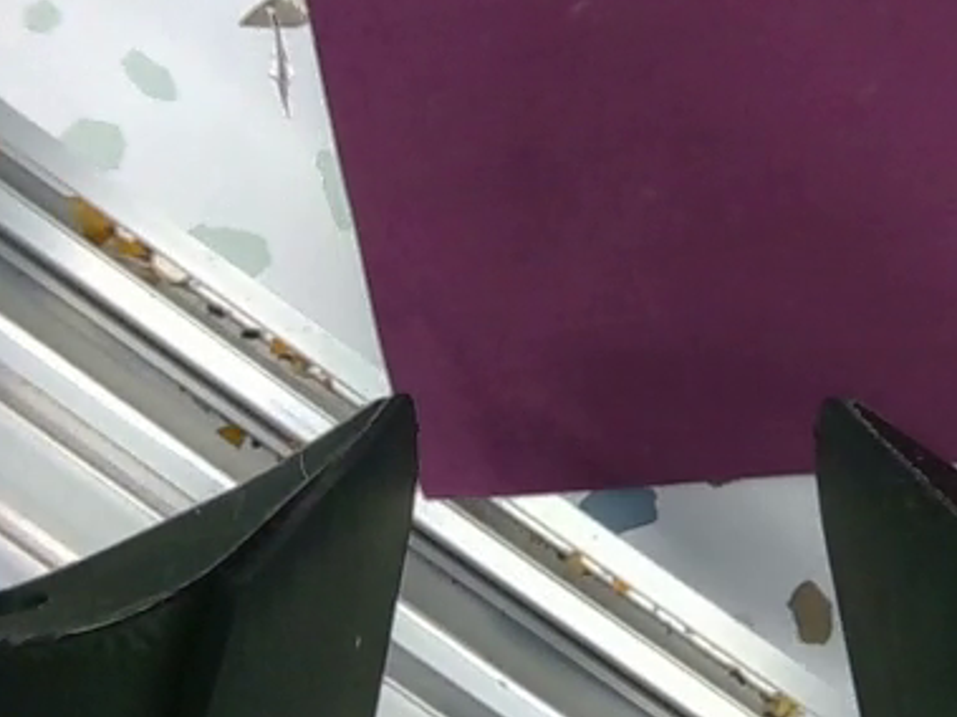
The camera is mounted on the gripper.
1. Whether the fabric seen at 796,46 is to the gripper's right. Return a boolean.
True
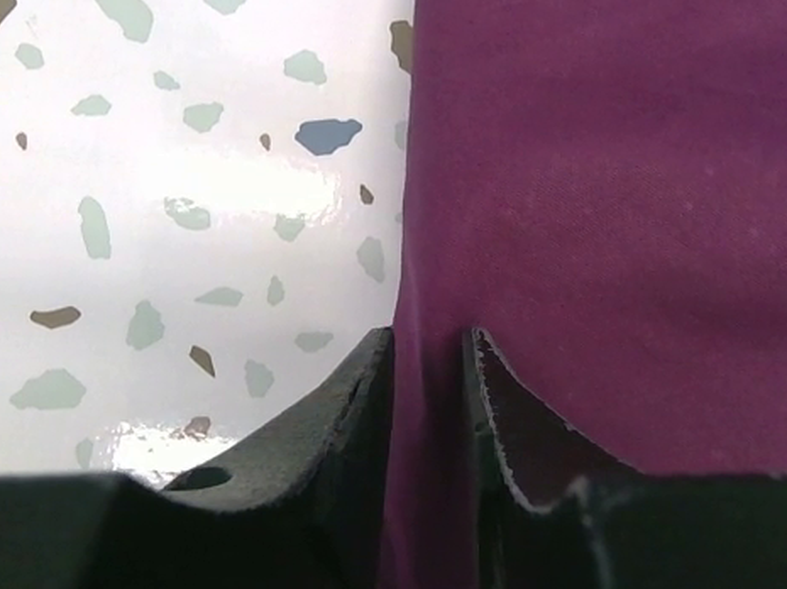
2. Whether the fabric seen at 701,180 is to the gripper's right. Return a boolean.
True
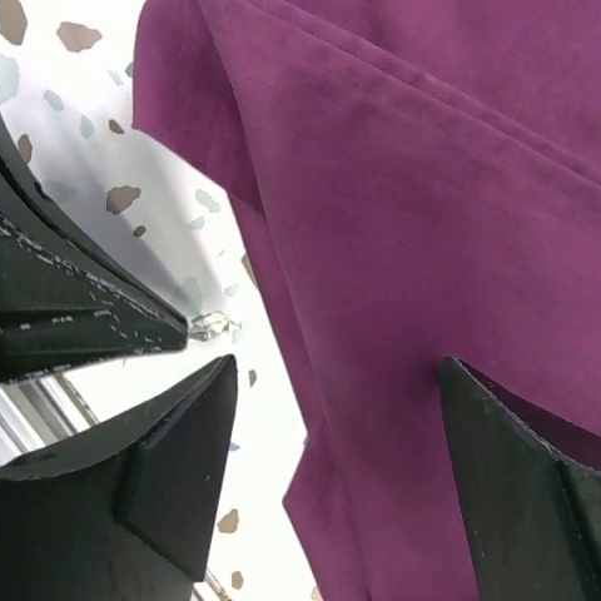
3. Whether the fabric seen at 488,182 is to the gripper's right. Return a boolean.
True
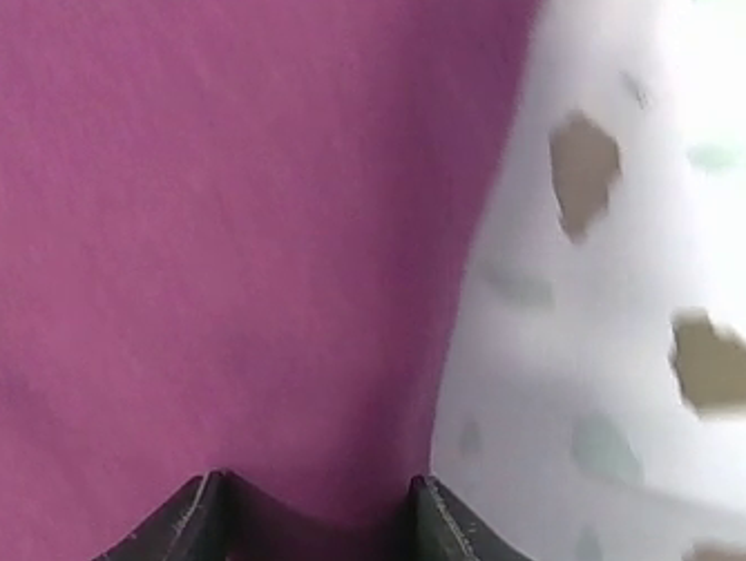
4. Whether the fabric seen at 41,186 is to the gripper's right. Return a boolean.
False
